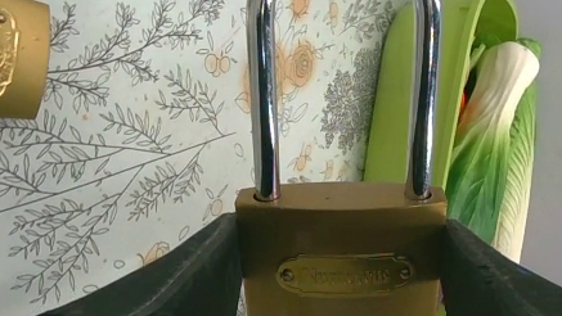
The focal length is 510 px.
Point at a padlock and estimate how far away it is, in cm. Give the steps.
Location: (340, 257)
Edges: (252, 127), (434, 122)
Size in the image = √((434 - 252)² + (127 - 122)²) = 182 px
Real size ≈ 4.6 cm
Depth = focal length × real size / size in the image = 510 × 4.6 / 182 = 12.9 cm
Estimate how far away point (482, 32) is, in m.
0.538
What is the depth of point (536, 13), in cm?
59.4
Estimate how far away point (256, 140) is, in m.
0.132
